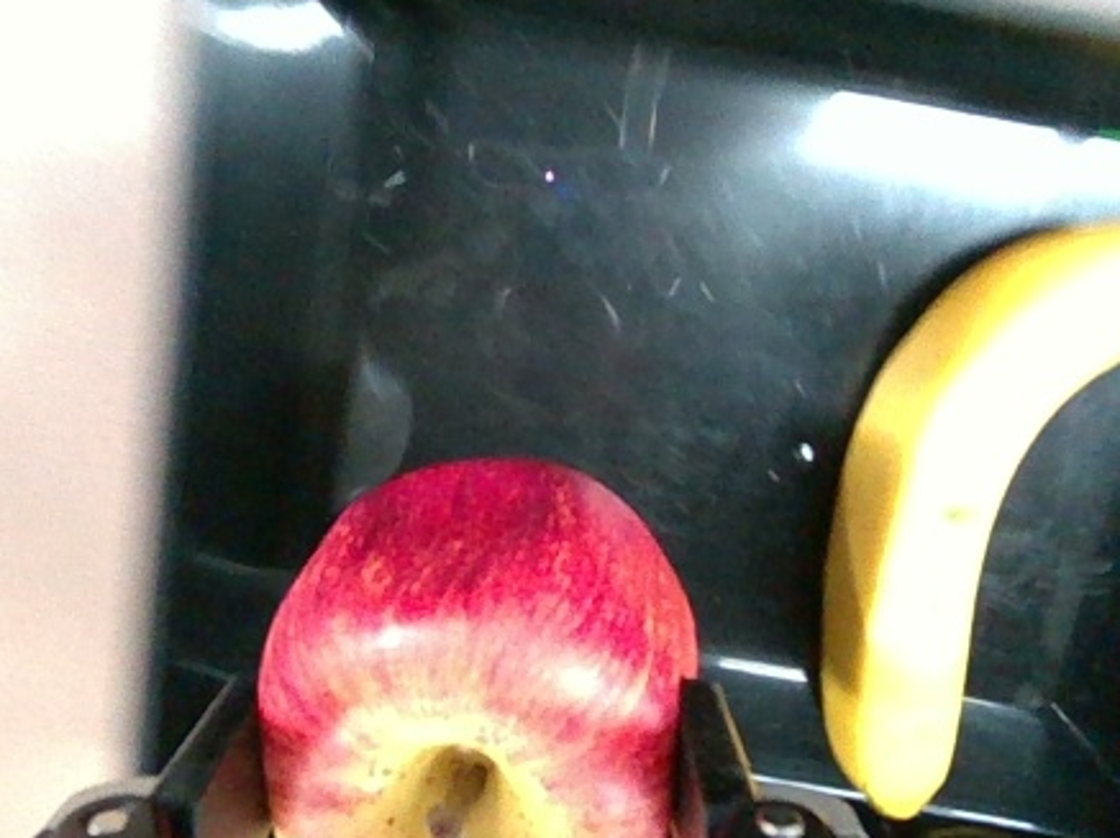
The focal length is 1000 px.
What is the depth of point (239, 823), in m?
0.140
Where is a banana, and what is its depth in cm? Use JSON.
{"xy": [1064, 306], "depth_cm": 24.0}
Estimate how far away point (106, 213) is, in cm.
28.9
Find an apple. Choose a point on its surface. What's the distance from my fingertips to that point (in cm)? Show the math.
Where the fingertips would meet: at (471, 758), depth ≈ 16.4 cm
Apple: at (483, 647), depth ≈ 12.9 cm
Forward = object depth - fingertip depth = 12.9 - 16.4 = -3.5 cm
Right of the fingertips ≈ 0.4 cm
Down from the fingertips ≈ -2.8 cm
Distance = sqrt(forward^2 + right^2 + down^2) = sqrt((-3.5)^2 + 0.4^2 + (-2.8)^2) = 4.5 cm
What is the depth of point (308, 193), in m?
0.267
